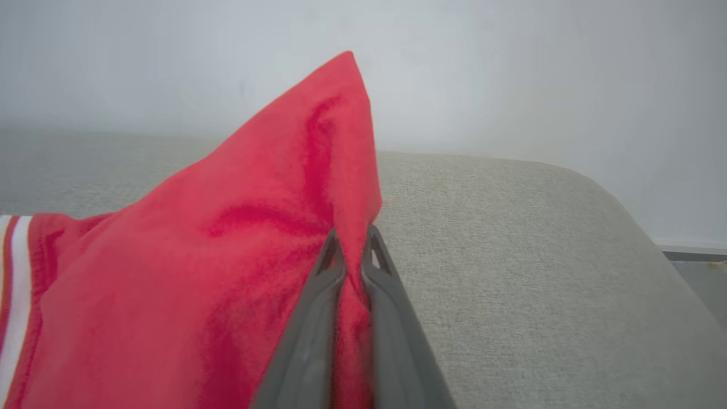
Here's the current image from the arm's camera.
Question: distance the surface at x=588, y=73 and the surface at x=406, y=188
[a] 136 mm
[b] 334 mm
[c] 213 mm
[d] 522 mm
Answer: [b]

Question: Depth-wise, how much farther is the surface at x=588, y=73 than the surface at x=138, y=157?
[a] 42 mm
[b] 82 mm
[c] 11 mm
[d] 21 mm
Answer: [b]

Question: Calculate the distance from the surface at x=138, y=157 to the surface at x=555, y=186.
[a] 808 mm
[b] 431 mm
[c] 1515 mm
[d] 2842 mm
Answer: [b]

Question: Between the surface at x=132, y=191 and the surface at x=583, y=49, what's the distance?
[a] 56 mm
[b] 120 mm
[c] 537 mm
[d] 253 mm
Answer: [c]

